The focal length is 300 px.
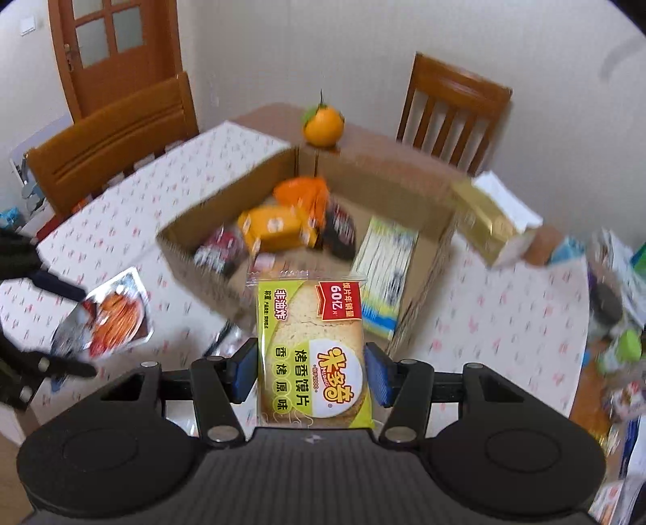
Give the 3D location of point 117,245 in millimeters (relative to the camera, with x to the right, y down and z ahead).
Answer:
(-284, -46, 371)

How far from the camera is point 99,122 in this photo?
42.9 centimetres

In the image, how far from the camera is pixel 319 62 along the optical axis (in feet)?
3.778

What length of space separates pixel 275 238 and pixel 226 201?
0.275 ft

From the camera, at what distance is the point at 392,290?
31.3 centimetres

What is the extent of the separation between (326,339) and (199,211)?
0.816 ft

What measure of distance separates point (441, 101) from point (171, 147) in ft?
3.195

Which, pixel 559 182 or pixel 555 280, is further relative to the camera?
pixel 559 182

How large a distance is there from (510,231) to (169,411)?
471 millimetres

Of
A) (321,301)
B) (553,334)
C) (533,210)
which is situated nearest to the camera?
(321,301)

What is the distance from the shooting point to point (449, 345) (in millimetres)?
311

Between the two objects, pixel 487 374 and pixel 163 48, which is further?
pixel 163 48

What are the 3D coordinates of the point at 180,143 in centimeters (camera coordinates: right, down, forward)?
(-30.8, -31.1, 60.4)

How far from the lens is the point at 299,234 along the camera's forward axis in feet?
1.122

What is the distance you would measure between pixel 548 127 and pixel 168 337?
1304mm

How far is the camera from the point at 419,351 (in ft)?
1.004

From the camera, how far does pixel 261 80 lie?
1405 millimetres

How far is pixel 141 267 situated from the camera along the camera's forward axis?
1.151 ft

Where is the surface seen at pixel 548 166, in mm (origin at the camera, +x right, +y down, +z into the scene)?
(935, -436, 859)

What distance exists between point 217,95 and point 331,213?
73.04 inches

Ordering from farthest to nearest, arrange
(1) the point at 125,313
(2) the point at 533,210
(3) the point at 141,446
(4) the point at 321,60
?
(4) the point at 321,60, (2) the point at 533,210, (1) the point at 125,313, (3) the point at 141,446

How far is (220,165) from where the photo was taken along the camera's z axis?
0.492 m

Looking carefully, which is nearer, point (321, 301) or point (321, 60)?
point (321, 301)
